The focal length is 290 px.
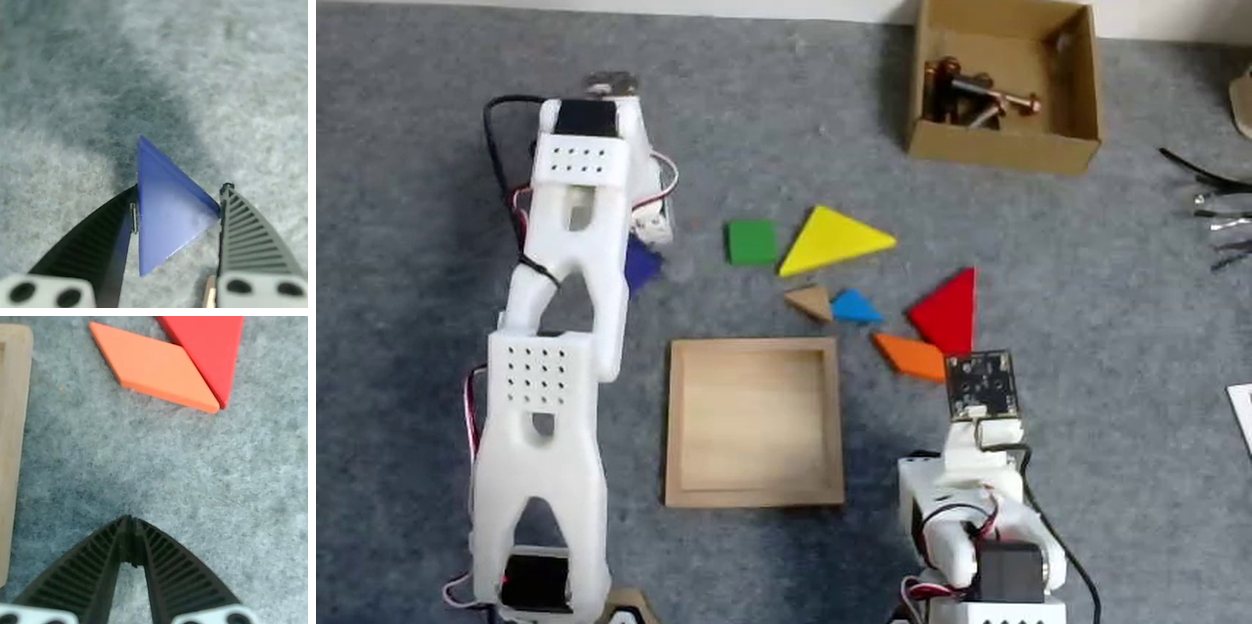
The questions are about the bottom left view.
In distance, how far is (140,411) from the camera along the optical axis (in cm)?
14.3

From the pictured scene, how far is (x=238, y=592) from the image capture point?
13.3 centimetres

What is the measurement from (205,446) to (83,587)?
0.09m

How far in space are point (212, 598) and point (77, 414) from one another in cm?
10.2

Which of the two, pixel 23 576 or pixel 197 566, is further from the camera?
pixel 23 576

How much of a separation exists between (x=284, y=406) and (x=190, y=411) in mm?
47

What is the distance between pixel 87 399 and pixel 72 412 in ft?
0.03

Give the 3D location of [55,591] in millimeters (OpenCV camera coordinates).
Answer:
(-28, 35, 83)

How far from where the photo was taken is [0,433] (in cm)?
13.1

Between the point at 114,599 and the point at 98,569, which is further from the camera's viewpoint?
the point at 114,599

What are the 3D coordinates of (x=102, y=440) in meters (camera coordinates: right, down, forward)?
(-0.025, -0.015, 0.141)

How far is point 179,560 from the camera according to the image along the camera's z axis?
98 millimetres

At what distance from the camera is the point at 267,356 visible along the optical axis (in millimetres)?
149

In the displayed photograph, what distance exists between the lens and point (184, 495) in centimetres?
13.8

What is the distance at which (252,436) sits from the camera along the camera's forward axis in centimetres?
14.3

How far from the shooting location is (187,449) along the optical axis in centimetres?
14.1

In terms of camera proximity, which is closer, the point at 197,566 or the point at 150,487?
the point at 197,566

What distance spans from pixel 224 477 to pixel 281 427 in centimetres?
3.8

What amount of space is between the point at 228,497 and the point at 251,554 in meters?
0.03

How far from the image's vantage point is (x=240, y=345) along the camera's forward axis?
0.491 ft

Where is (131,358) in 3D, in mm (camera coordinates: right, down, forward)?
(-11, -53, 138)
